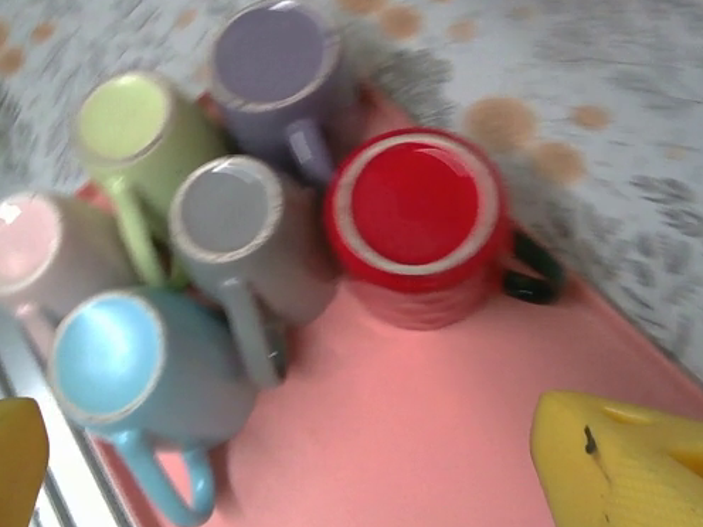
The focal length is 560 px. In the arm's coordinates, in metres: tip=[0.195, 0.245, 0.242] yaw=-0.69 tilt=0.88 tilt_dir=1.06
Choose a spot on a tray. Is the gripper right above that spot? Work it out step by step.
Tray: pixel (389, 444)
Spot straight below the gripper: (377, 445)
Offset right in the picture ≈ 0.006 m
Offset up in the picture ≈ 0.000 m
Picture right, in the arm's axes = (cos(yaw), sin(yaw)) = (cos(-0.69), sin(-0.69)) = (0.771, -0.637)
Picture up, in the arm's axes = (-sin(yaw), cos(yaw)) = (0.637, 0.771)
Move = offset right · picture right + offset up · picture up = 0.006 · (0.771, -0.637) + 0.000 · (0.637, 0.771) = (0.005, -0.004) m
Target = tip + move = (0.195, 0.245) + (0.005, -0.004) = (0.200, 0.241) m
Distance to move = √(0.005² + (-0.004)²) = 0.006 m
Lined up (within 0.02 m)? 0.006 < 0.02, so yes
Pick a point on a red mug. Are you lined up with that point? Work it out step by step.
Red mug: pixel (424, 235)
Spot straight below the gripper: (377, 445)
Offset right in the picture ≈ 0.034 m
Offset up in the picture ≈ 0.083 m
Picture right, in the arm's axes = (cos(yaw), sin(yaw)) = (cos(-0.69), sin(-0.69)) = (0.771, -0.637)
Picture up, in the arm's axes = (-sin(yaw), cos(yaw)) = (0.637, 0.771)
Move = offset right · picture right + offset up · picture up = 0.034 · (0.771, -0.637) + 0.083 · (0.637, 0.771) = (0.079, 0.042) m
Target = tip + move = (0.195, 0.245) + (0.079, 0.042) = (0.274, 0.287) m
Distance to move = √(0.079² + 0.042²) = 0.089 m
Lined up (within 0.02 m)? 0.089 ≥ 0.02, so no
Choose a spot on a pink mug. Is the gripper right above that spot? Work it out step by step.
Pink mug: pixel (46, 252)
Spot straight below the gripper: (377, 445)
Offset right in the picture ≈ -0.144 m
Offset up in the picture ≈ 0.087 m
Picture right, in the arm's axes = (cos(yaw), sin(yaw)) = (cos(-0.69), sin(-0.69)) = (0.771, -0.637)
Picture up, in the arm's axes = (-sin(yaw), cos(yaw)) = (0.637, 0.771)
Move = offset right · picture right + offset up · picture up = -0.144 · (0.771, -0.637) + 0.087 · (0.637, 0.771) = (-0.056, 0.159) m
Target = tip + move = (0.195, 0.245) + (-0.056, 0.159) = (0.139, 0.404) m
Distance to move = √((-0.056)² + 0.159²) = 0.169 m
Lined up (within 0.02 m)? 0.169 ≥ 0.02, so no
